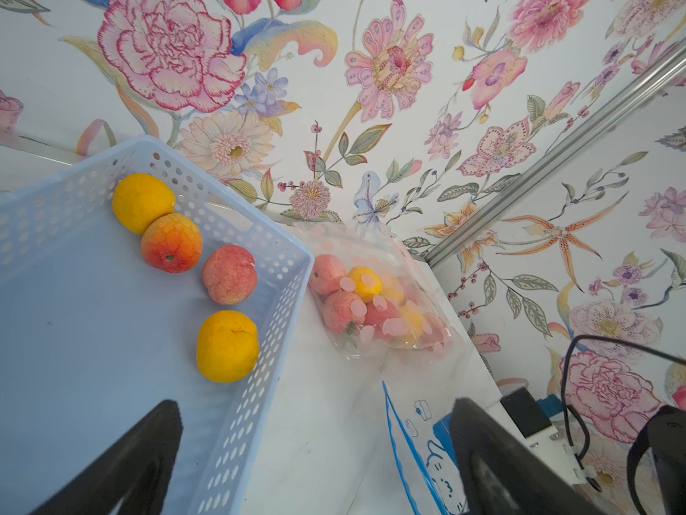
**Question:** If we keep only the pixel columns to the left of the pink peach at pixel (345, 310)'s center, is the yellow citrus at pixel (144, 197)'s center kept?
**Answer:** yes

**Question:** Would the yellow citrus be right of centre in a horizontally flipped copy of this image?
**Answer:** yes

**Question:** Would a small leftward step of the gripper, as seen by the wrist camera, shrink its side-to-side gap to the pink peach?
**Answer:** no

